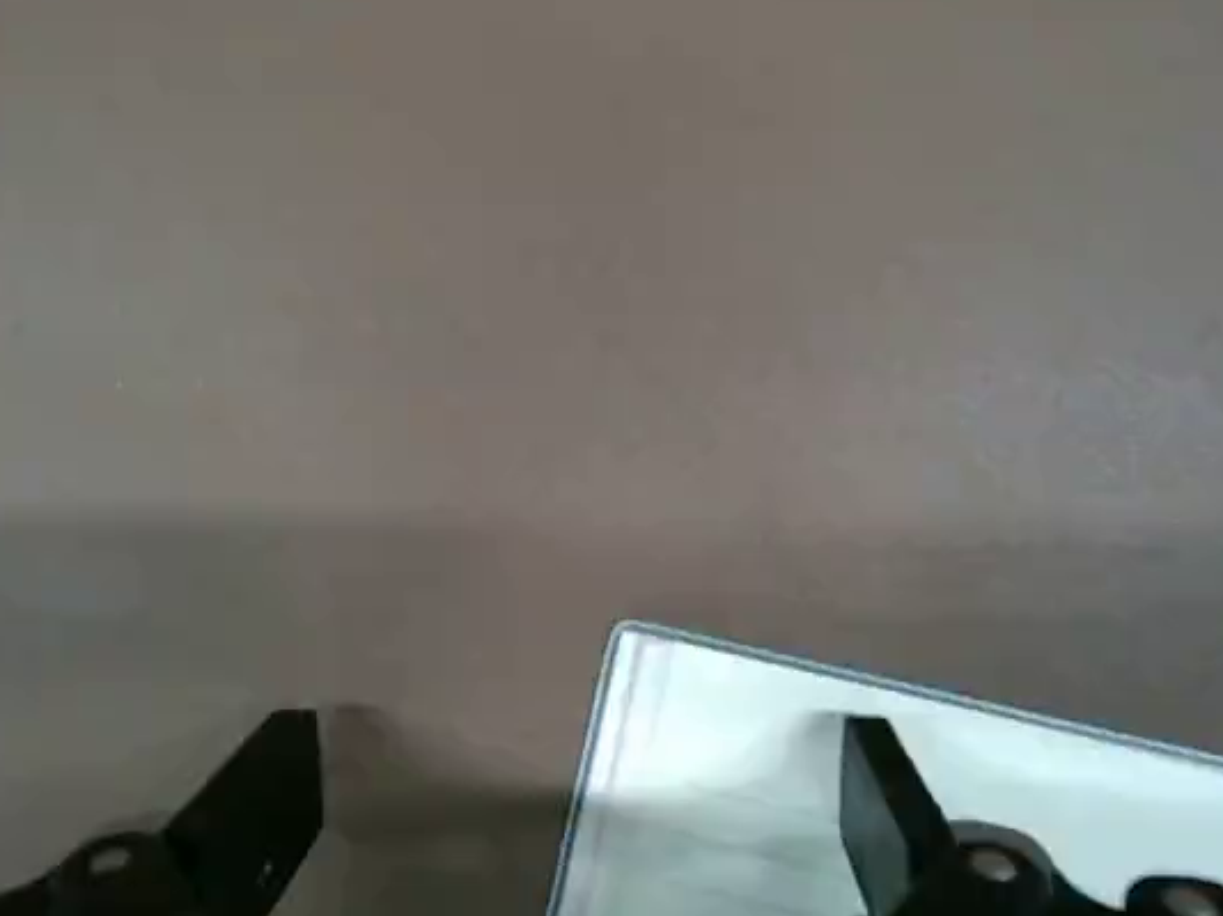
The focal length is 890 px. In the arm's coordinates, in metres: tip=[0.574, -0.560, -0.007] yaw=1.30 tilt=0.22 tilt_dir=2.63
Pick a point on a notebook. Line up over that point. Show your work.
Notebook: at (733, 793)
Going straight down, the gripper lands at: (585, 726)
Error right in the image ≈ 0.024 m
Error up in the image ≈ -0.008 m
Image right, in the arm's axes = (cos(yaw), sin(yaw)) = (cos(1.30), sin(1.30)) = (0.267, 0.964)
Image up, in the arm's axes = (-sin(yaw), cos(yaw)) = (-0.964, 0.267)
Move = error right × image right + error up × image up = 0.024 × (0.267, 0.964) + (-0.008) × (-0.964, 0.267) = (0.014, 0.021) m
Target = tip + move = (0.574, -0.560) + (0.014, 0.021) = (0.588, -0.539) m
Distance to move = √(0.014² + 0.021²) = 0.025 m
Lined up to begin with (within 0.02 m)? 0.025 ≥ 0.02, so no
